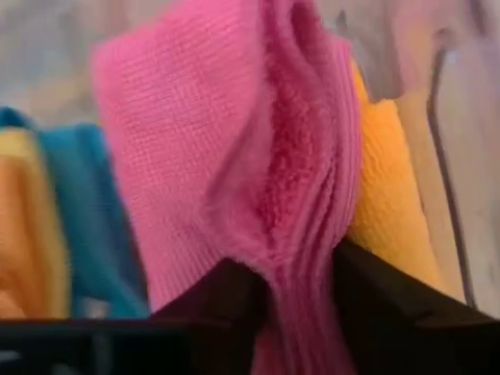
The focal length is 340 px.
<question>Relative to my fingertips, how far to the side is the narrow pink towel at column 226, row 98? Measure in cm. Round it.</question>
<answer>left 2</answer>
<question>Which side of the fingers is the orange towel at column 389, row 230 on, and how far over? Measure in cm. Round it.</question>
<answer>right 2</answer>
